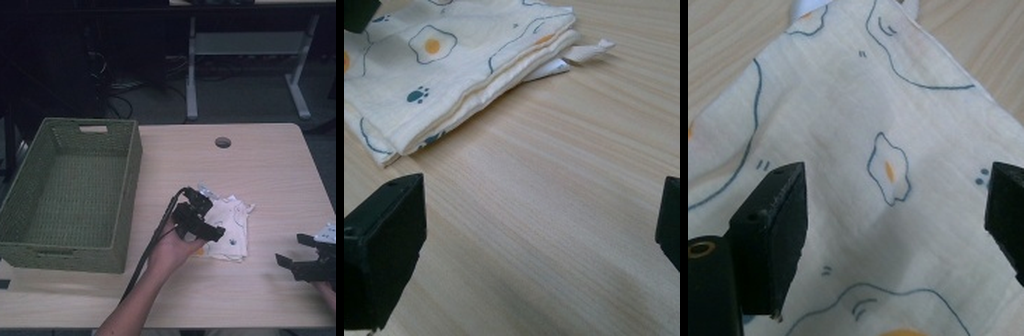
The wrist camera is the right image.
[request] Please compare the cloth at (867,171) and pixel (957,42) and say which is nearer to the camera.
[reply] The cloth at (867,171)
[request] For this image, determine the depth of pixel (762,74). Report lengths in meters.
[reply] 0.150 m
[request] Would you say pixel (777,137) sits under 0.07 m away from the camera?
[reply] No
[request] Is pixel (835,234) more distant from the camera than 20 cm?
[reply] No
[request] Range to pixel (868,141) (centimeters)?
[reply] 14.1 cm
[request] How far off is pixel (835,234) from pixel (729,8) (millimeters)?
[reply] 134 mm
